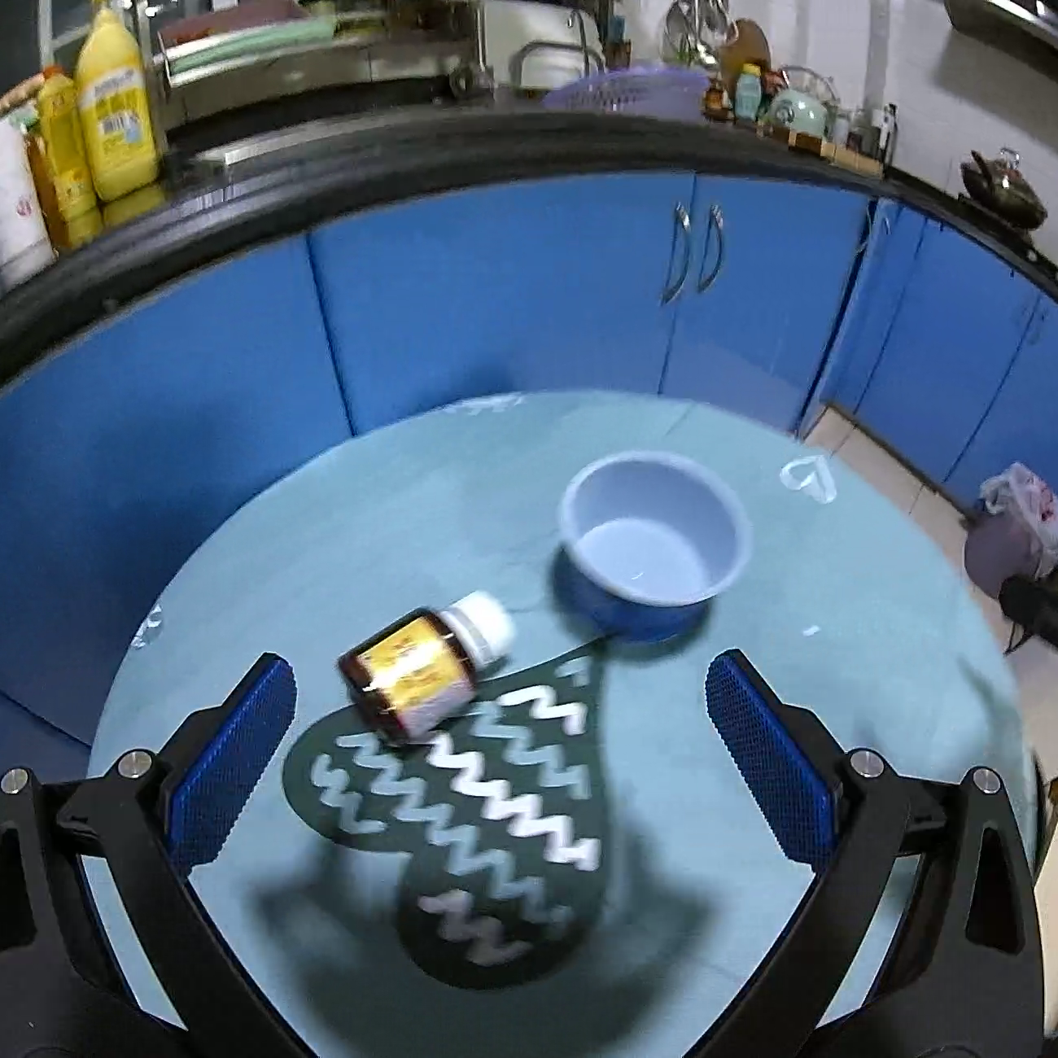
> If the small brown bottle at pixel <417, 670> should be pushed toward the blue cup, do the fingers go on its right or left side in the camera image?
A) left
B) right
A
> When the wrist drifts right in the image from above the small brown bottle at pixel <417, 670>, is it going toward or away from the blue cup?
A) away from
B) toward
B
